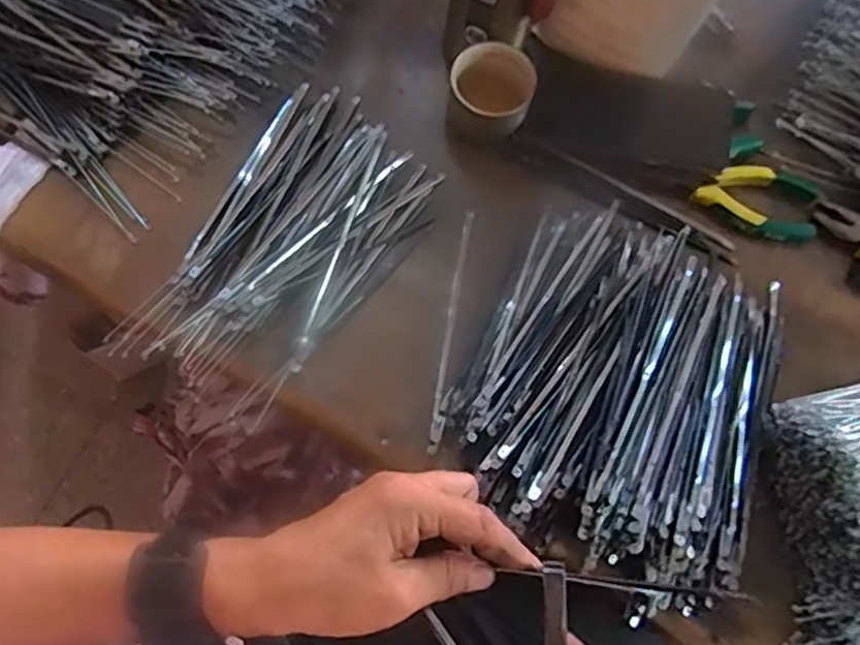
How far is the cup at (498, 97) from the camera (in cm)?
50.5
